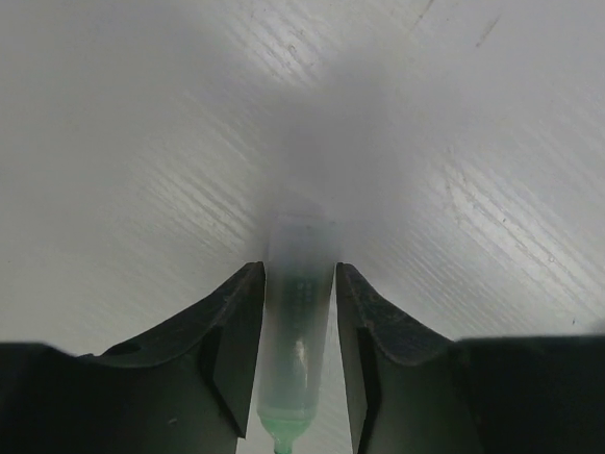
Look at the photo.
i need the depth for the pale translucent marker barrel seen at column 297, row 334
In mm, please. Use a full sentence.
The camera sees the pale translucent marker barrel seen at column 297, row 334 at a depth of 148 mm.
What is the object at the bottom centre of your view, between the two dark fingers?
It is a pale, translucent, pen-like object with a greenish tip, probably a marker.
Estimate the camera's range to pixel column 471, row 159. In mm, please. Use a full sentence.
The camera is separated from pixel column 471, row 159 by 141 mm.
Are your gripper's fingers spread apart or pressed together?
They are spread apart, with a gap between their tips.
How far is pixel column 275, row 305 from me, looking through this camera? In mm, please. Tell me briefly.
The depth of pixel column 275, row 305 is 148 mm.
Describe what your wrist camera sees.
Two black gripper fingers reach in from the bottom of the view, on either side of a pale, see-through, pen-like object with a greenish narrow end. Beneath it is a plain grey surface with faint diagonal streaks and a soft shadow. The scene is dimly lit.
